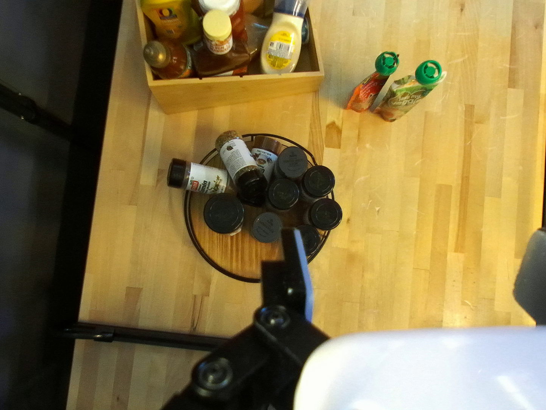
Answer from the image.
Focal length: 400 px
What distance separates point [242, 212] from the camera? 52.7 centimetres
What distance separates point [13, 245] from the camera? 68.1 centimetres
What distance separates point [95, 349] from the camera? 64.4 centimetres
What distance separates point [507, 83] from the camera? 73.0 centimetres
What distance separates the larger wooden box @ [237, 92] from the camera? 64.8 centimetres
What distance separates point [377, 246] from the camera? 68.8 centimetres
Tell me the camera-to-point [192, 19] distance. 54.3 centimetres
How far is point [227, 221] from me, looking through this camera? 52.7 centimetres
